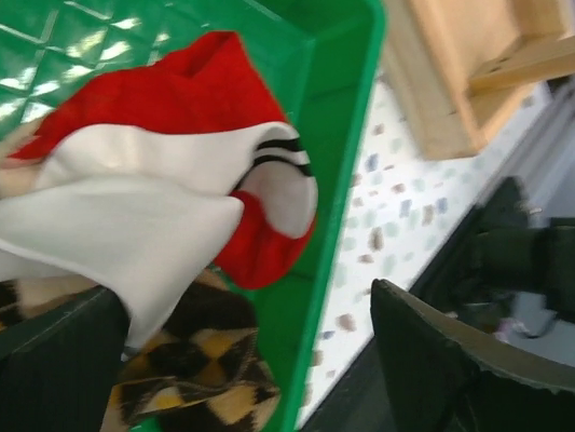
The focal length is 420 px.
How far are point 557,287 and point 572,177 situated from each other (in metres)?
0.29

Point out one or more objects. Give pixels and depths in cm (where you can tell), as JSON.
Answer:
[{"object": "white sock", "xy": [137, 225], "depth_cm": 16.1}, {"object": "brown-and-tan checkered socks", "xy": [191, 381]}, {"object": "green plastic tray", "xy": [347, 118], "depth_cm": 26.4}, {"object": "red sock", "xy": [191, 84], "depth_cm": 23.5}]

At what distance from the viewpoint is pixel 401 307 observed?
113 mm

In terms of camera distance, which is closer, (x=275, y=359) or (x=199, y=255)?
(x=199, y=255)

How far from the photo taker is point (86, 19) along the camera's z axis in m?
0.22

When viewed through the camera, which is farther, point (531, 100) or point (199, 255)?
point (531, 100)

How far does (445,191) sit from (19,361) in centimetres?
40.0

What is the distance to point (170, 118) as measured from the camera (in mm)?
222

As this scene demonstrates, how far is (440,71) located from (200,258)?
0.25m

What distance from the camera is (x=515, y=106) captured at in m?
0.39

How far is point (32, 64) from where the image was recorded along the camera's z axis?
209 millimetres

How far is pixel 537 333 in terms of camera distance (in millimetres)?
524

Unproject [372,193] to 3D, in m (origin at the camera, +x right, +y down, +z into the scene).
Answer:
(0.072, -0.019, 0.359)

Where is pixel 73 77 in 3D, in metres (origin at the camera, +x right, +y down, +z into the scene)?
(-0.115, -0.074, 0.220)

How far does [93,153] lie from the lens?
0.18 meters

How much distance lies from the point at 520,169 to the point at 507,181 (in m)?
0.04

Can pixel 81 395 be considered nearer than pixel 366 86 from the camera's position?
Yes

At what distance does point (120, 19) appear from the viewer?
9.17 inches
